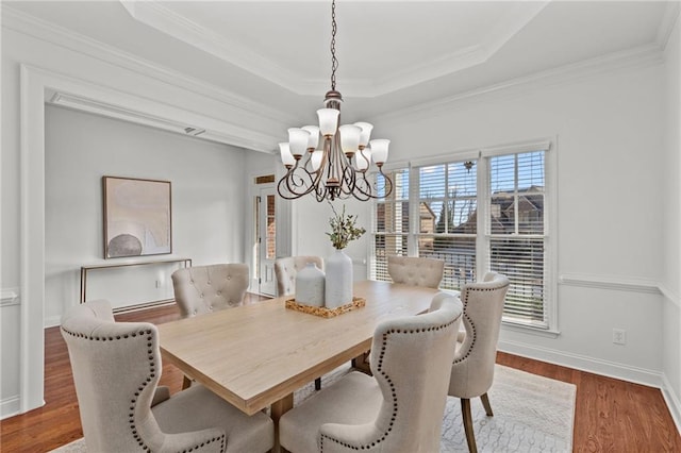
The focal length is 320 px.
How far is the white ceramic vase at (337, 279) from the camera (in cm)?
208.0
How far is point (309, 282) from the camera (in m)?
2.10
